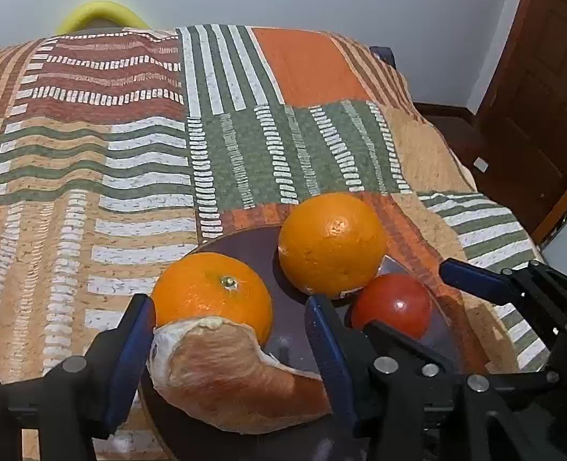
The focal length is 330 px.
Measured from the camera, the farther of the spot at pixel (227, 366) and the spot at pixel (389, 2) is the spot at pixel (389, 2).
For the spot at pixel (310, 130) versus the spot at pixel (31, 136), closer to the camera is the spot at pixel (31, 136).
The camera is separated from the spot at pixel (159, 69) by 33cm.
